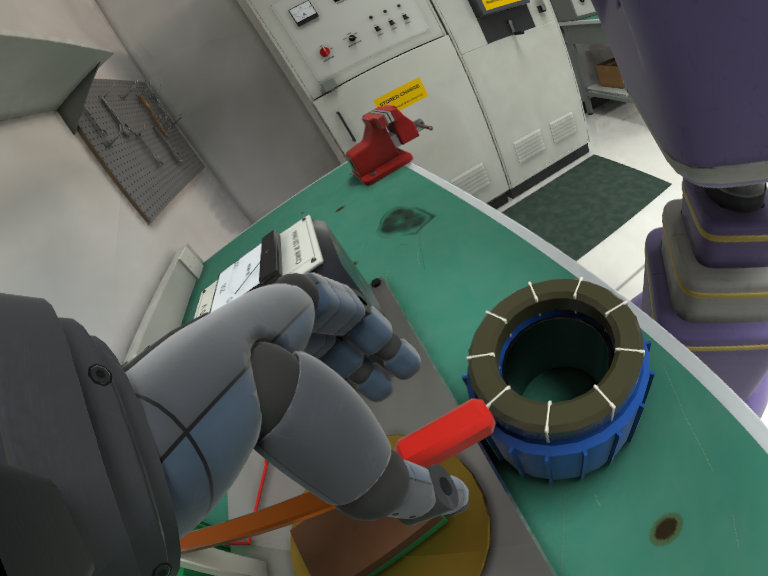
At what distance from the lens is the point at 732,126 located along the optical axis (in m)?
0.182

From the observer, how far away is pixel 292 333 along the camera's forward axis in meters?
0.088

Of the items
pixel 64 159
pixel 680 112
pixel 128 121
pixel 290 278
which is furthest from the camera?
pixel 128 121

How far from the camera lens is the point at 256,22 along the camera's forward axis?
1.122 m

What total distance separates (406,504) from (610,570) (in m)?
0.187

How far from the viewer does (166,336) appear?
0.218 ft

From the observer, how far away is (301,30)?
1085 millimetres

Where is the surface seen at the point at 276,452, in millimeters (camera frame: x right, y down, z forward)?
(-23, 36, 66)

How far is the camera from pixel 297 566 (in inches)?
8.19

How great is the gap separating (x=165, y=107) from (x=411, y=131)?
1604 millimetres

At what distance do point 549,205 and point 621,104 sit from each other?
1.573 meters

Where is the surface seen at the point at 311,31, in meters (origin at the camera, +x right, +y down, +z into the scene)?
(-0.295, -1.044, 1.098)

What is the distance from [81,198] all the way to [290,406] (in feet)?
3.147

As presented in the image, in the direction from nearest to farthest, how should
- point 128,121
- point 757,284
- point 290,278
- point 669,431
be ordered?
point 290,278 → point 669,431 → point 757,284 → point 128,121

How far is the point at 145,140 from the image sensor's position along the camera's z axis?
3.431 ft

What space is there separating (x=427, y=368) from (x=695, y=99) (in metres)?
0.382

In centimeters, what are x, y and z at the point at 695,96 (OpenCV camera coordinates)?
(29.7, -18.3, 19.1)

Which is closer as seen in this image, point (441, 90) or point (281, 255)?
point (281, 255)

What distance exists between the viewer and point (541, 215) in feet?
5.258

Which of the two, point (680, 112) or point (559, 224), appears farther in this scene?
point (559, 224)

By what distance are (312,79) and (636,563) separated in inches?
61.91

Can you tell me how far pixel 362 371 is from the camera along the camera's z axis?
16.1cm

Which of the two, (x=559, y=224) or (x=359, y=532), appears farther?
(x=559, y=224)
